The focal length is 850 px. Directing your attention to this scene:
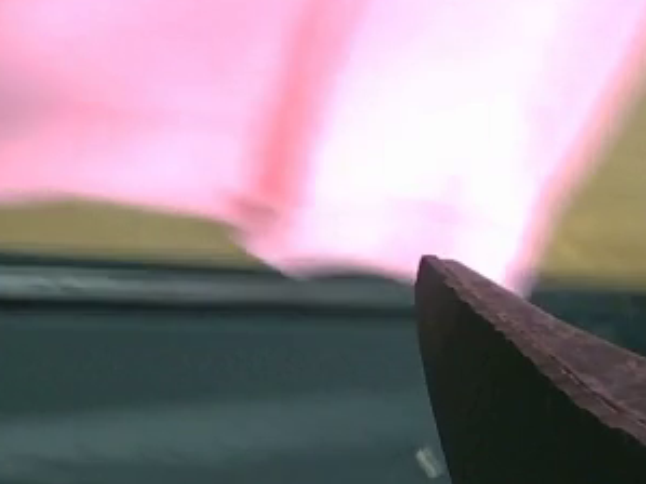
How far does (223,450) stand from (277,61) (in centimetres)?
15.0

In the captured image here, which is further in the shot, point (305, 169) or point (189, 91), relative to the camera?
point (305, 169)

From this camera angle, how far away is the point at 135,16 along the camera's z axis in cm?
19.1

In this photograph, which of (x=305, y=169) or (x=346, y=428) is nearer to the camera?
(x=305, y=169)

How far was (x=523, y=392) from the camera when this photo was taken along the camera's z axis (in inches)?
4.20

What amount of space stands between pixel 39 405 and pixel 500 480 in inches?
6.75

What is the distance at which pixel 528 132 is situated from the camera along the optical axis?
10.90 inches

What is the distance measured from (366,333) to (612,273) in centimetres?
11.5

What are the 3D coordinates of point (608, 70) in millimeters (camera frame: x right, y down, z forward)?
(90, -55, 277)

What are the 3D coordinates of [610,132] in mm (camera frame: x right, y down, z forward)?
(96, -38, 298)

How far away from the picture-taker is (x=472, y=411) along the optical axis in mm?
128

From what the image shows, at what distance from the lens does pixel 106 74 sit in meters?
0.197

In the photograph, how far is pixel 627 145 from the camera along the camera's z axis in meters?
0.307

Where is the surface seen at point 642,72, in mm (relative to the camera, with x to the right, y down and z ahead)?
(104, -56, 287)

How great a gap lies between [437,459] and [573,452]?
0.953 ft

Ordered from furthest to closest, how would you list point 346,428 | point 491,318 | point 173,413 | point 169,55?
point 346,428, point 173,413, point 169,55, point 491,318

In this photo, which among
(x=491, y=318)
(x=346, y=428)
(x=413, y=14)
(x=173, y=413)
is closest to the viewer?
(x=491, y=318)

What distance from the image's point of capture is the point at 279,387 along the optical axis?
296mm

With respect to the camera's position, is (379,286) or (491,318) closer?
(491,318)

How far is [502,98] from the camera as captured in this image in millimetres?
262

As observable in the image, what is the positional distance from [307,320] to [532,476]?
18.0cm

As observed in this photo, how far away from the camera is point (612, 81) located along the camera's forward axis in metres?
0.282

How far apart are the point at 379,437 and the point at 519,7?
0.178 metres
